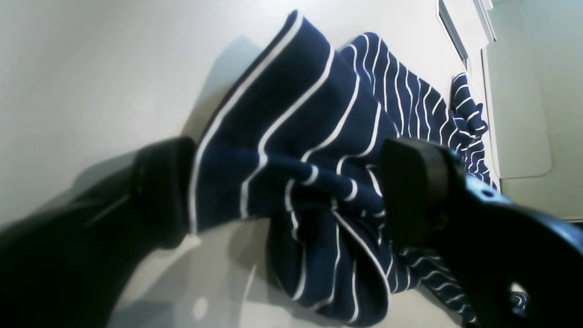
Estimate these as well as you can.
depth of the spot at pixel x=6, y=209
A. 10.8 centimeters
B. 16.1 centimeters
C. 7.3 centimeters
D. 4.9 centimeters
C
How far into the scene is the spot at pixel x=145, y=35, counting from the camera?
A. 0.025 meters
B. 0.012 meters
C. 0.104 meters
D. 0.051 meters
C
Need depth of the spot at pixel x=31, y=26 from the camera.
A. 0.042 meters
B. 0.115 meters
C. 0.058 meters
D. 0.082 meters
D
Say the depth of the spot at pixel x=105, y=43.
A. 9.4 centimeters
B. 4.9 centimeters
A
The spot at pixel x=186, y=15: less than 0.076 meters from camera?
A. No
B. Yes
A
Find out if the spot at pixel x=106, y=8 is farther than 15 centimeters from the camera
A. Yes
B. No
B
